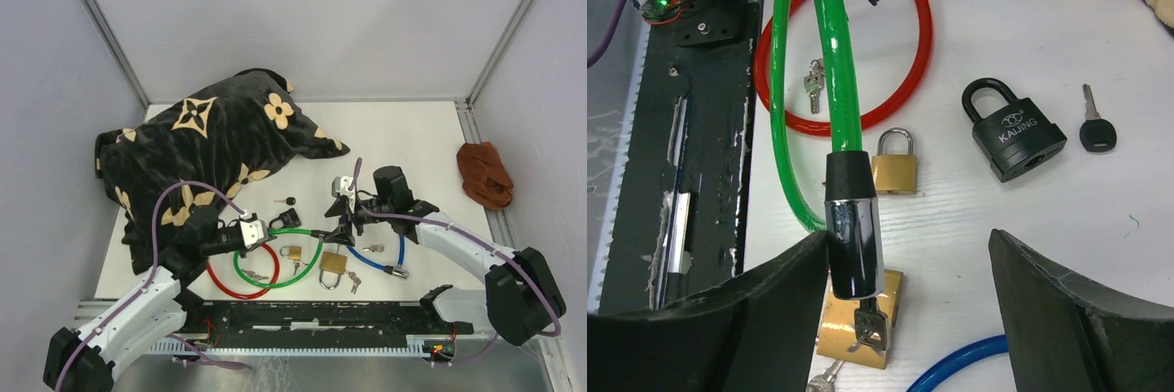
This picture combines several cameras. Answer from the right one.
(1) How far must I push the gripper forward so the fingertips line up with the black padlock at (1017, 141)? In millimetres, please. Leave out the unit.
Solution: 116
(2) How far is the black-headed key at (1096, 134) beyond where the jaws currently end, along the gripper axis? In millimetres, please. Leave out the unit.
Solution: 133
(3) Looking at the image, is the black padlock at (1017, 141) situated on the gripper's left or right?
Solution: right
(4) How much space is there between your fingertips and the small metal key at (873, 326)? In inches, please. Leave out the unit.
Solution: 1.5
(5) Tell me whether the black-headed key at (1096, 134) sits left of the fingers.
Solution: No
